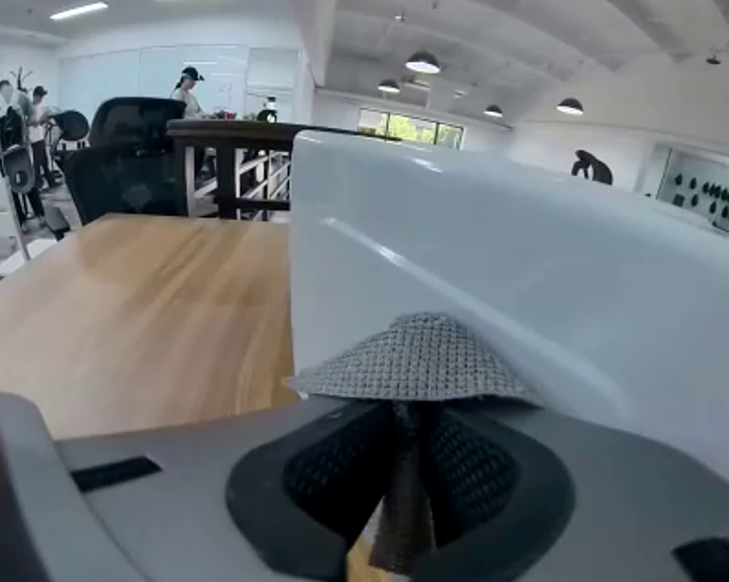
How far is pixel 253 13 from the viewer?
10.618ft

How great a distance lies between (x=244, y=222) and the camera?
0.739 m

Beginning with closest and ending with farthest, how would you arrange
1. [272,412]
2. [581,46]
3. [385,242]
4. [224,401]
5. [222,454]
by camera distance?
[222,454] → [272,412] → [385,242] → [224,401] → [581,46]

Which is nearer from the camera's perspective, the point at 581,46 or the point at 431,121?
the point at 581,46

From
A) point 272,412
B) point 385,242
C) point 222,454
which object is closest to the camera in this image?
point 222,454

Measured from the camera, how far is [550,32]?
9.040ft

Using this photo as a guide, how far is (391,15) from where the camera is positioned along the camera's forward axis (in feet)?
11.182

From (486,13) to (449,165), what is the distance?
542.4 cm

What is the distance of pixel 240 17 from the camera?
326.8 centimetres

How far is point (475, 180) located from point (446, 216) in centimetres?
2.0

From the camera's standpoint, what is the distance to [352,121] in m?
5.467

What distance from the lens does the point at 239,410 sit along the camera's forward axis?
0.940ft

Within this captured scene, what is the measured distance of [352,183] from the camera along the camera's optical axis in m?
0.131

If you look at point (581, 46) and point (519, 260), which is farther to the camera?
point (581, 46)

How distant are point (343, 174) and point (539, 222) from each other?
102 mm

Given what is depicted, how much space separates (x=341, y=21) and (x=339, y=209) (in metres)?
6.052

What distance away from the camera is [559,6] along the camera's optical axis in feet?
6.930

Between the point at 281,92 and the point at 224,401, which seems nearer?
the point at 224,401

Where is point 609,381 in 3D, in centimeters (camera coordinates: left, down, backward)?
(-6.4, 2.7, -5.7)

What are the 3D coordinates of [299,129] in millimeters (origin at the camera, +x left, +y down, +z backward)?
(203, -460, -725)

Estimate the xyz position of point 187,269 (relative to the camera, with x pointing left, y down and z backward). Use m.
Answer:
(0.338, -0.032, -0.502)

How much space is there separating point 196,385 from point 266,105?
5.885 m

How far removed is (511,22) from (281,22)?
3933mm
